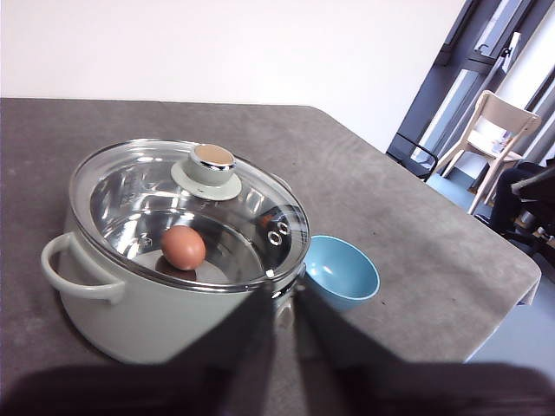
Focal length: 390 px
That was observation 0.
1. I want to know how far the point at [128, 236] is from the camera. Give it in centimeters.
Around 44.1 centimetres.
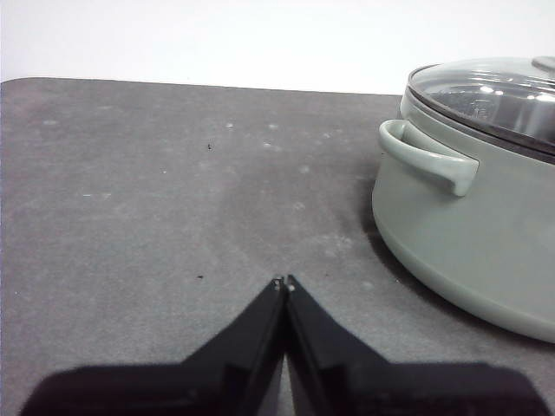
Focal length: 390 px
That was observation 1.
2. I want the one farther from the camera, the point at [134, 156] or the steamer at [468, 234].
The point at [134, 156].
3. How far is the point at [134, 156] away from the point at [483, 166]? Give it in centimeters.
Around 38.1 centimetres.
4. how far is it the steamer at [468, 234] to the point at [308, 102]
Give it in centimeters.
Around 51.5 centimetres.
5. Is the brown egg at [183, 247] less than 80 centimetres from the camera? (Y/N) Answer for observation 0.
Y.
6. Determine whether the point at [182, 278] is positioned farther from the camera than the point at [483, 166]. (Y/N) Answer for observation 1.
Y.
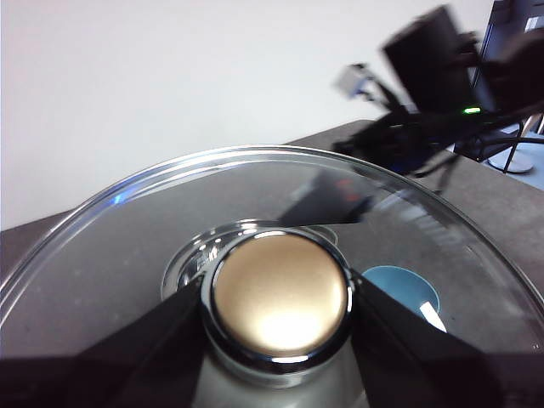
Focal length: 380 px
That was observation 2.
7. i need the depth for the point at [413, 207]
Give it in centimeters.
Around 21.0 centimetres.
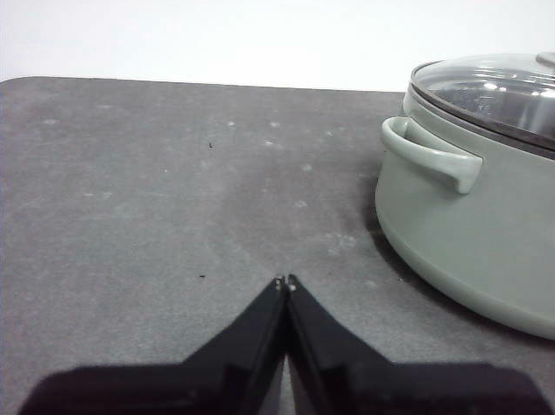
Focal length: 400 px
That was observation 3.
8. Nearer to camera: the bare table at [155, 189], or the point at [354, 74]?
The bare table at [155, 189].
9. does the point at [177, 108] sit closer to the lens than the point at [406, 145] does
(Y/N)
N.
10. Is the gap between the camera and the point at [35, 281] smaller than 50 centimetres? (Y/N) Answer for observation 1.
Y.
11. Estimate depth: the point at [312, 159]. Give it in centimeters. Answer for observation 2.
Around 22.7 centimetres.
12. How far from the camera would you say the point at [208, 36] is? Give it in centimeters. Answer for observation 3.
Around 71.7 centimetres.
